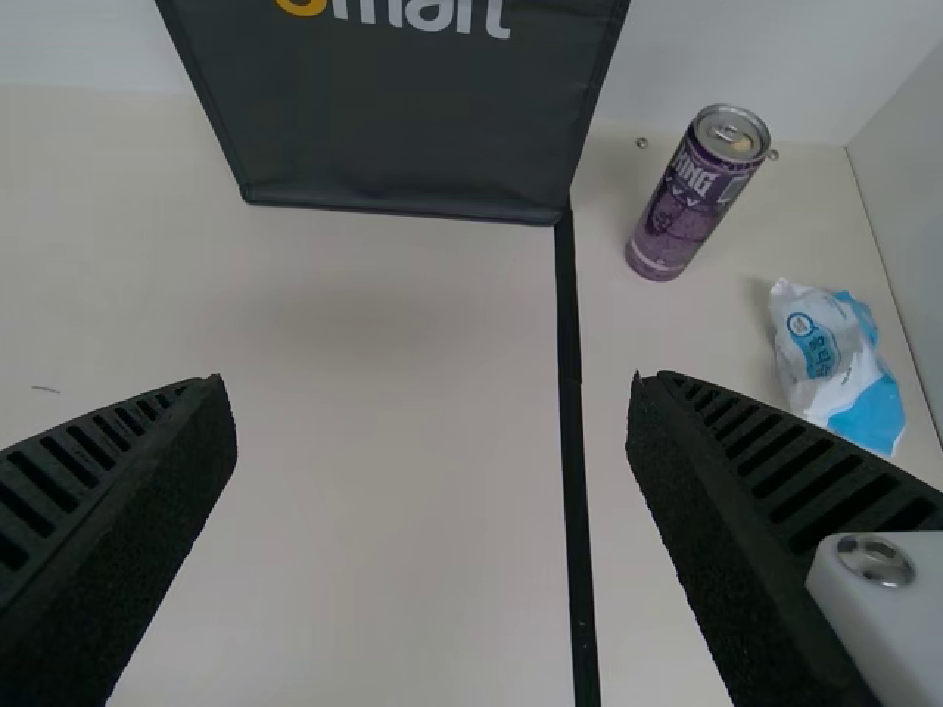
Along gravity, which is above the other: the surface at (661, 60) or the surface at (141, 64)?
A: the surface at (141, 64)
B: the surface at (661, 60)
B
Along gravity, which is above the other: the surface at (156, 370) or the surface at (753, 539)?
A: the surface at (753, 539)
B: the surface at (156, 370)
A
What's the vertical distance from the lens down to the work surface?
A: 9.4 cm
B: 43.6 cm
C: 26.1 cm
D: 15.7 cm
B
